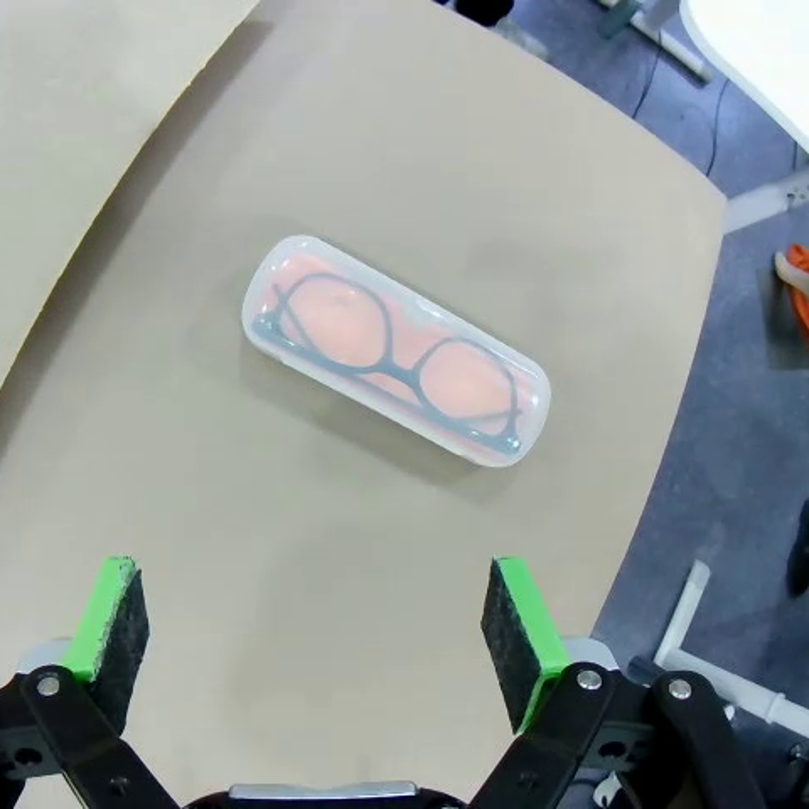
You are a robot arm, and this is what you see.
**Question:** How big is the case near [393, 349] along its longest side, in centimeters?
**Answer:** 16

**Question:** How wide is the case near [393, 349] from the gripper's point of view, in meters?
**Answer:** 0.06

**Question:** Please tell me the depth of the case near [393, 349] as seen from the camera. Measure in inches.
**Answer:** 12

